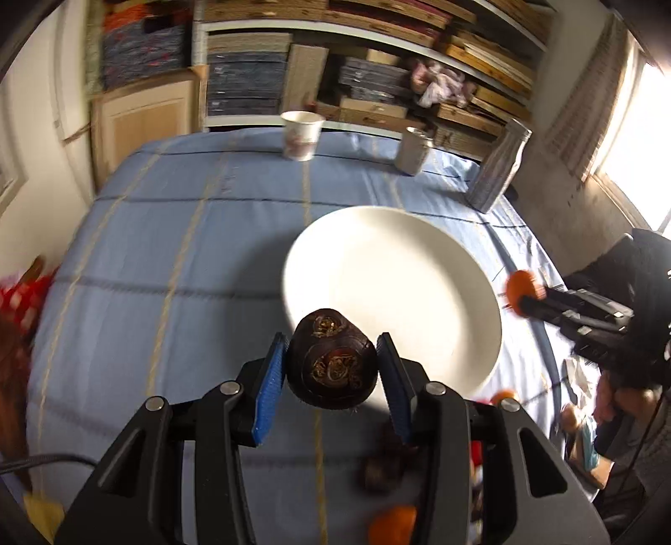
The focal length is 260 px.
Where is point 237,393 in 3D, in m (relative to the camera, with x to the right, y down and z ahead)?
(-0.029, 0.036, 0.071)

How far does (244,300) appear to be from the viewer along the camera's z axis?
10.17 inches

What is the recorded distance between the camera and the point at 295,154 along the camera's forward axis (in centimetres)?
43.5

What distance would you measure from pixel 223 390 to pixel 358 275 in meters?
0.235

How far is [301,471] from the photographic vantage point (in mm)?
170

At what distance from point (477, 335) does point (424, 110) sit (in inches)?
52.54

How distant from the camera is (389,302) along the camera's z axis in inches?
11.01

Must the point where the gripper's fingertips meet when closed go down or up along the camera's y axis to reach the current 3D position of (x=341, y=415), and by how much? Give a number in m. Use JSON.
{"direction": "down", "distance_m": 0.089}

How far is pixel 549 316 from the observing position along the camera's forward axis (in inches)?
5.85

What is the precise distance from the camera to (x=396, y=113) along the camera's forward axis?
114.3 centimetres

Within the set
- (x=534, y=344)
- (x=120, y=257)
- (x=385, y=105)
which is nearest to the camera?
(x=120, y=257)

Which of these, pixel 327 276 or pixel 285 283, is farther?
pixel 327 276

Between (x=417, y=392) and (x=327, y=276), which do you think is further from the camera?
(x=327, y=276)

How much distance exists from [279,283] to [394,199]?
0.846 ft

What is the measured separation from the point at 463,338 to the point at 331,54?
1.381 meters

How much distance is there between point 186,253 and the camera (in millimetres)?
278

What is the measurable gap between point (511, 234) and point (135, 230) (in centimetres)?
67.3

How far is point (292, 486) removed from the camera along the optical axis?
0.524 ft

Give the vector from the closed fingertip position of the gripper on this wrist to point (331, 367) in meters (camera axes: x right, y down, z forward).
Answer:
(0.000, 0.004, -0.024)

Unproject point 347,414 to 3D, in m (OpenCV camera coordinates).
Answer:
(0.014, 0.124, 0.208)

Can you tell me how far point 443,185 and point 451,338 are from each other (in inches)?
14.53

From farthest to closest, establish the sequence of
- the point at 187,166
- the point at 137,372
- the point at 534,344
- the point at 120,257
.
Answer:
the point at 187,166 → the point at 534,344 → the point at 120,257 → the point at 137,372

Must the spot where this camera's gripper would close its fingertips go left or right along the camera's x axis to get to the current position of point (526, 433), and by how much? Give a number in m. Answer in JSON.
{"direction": "right", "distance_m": 0.058}

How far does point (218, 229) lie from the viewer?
31.0cm

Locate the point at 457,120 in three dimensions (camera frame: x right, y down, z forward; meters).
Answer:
(0.664, -0.826, 1.057)

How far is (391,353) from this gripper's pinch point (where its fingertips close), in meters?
0.041

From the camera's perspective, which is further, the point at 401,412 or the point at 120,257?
the point at 120,257
